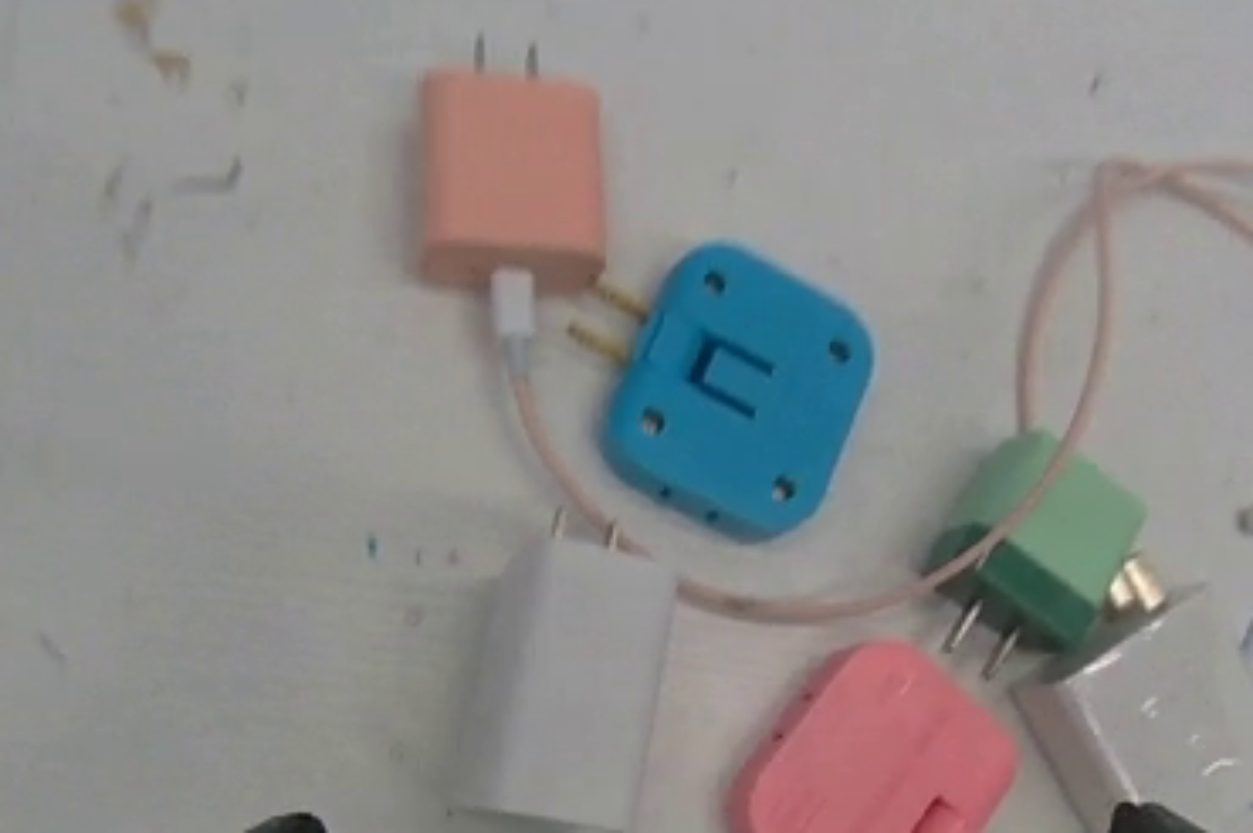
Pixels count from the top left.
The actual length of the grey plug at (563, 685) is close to 5.5 cm.
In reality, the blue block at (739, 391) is 5.9 cm wide.
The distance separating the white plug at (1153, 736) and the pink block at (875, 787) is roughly 7.4 cm.
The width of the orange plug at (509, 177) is 4.1 cm.
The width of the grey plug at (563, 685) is 3.8 cm.
